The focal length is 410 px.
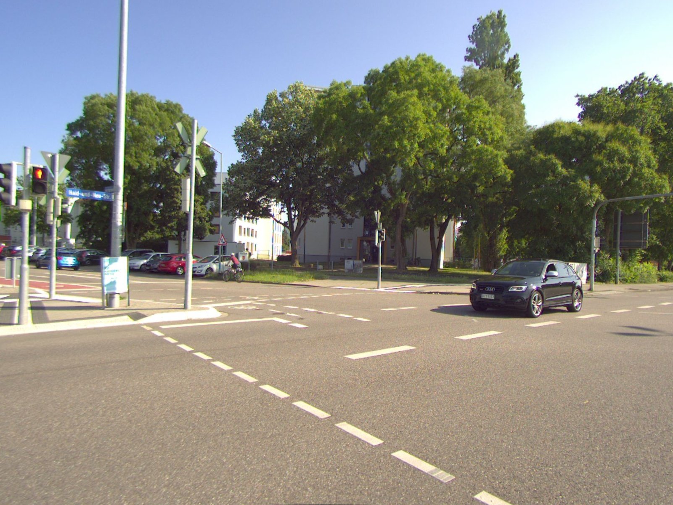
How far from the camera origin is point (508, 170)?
28168 mm

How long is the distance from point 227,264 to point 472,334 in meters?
24.8

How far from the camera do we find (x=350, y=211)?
46.2 metres

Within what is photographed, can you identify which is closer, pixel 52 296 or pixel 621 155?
pixel 52 296

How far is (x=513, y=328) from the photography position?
30.6ft

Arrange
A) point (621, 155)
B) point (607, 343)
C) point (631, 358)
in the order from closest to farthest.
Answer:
1. point (631, 358)
2. point (607, 343)
3. point (621, 155)

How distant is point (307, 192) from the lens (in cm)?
4369

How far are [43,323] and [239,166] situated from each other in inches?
1318

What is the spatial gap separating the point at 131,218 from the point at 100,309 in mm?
48990

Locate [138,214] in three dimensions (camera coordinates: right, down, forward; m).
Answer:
(-26.24, -4.82, 54.24)

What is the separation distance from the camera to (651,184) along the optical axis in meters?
27.2

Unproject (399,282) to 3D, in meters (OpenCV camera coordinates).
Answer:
(3.79, 1.74, 25.22)

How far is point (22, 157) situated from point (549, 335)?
11196 mm

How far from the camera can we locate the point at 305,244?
185ft

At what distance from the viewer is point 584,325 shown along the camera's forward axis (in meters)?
10.0

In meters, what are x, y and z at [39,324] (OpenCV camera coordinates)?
(-5.99, 1.39, 8.18)

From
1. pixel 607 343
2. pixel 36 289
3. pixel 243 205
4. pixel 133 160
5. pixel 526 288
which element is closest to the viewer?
pixel 607 343

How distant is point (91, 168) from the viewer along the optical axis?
5418 cm

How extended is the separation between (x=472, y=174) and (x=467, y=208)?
4956 millimetres

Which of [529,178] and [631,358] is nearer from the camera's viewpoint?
[631,358]

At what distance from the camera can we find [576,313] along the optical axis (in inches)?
487

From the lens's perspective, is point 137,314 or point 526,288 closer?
point 137,314

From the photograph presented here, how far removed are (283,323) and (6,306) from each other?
700 centimetres
